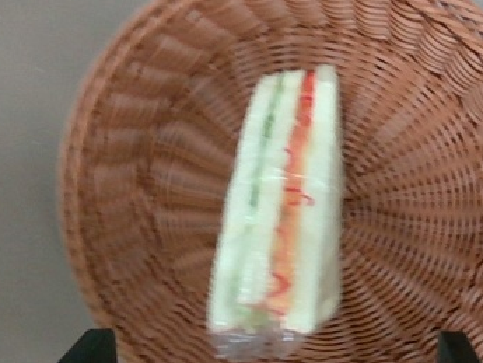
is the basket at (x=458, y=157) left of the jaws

Nope

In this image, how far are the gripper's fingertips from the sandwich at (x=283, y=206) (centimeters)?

9.8cm

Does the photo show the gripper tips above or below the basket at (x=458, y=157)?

Below

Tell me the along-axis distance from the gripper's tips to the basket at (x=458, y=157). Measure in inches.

6.6in

